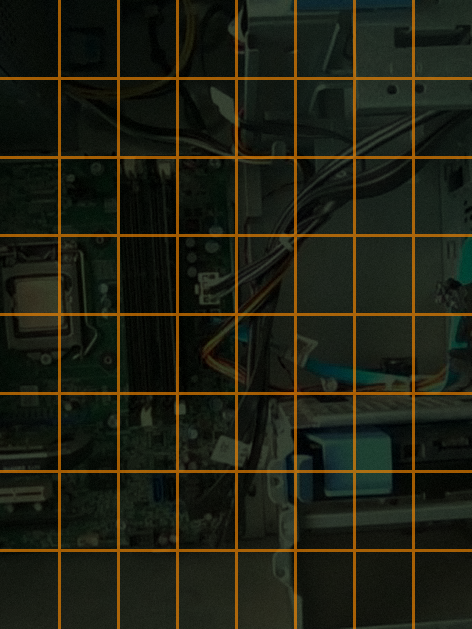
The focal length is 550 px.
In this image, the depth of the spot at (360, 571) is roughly 290 millimeters.
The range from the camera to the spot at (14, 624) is 259 millimeters.
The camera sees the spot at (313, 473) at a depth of 206 millimeters.
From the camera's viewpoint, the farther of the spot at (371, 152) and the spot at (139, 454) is the spot at (139, 454).
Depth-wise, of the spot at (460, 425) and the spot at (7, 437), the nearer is the spot at (460, 425).
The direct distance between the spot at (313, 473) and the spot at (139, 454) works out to 166 millimeters.
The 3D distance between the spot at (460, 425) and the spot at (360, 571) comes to 125 millimeters.
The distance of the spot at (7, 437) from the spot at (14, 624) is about 94 millimeters.
